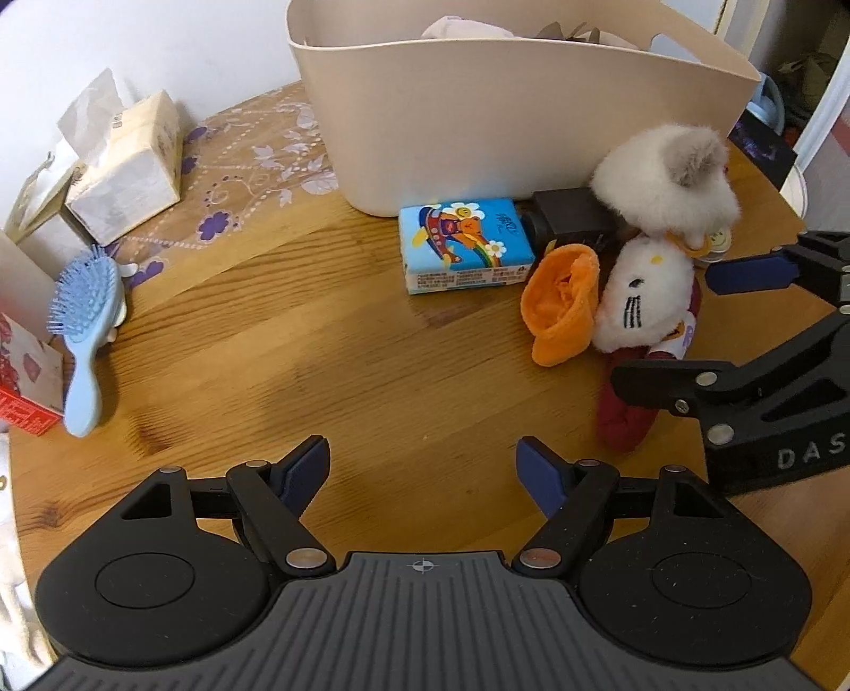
If you counted objects on each side of the photo's vertical midline, which side's count, right or left, would include the orange cloth at (559, 303)?
[A] left [B] right
B

If the blue hairbrush is the target, which direction of camera turn would correct the aim, right or left?
[A] right [B] left
B

If arms enter from the left and right edges of the photo and the nearer arm always does the grasp, should the right arm take the blue hairbrush?
[A] no [B] yes
A

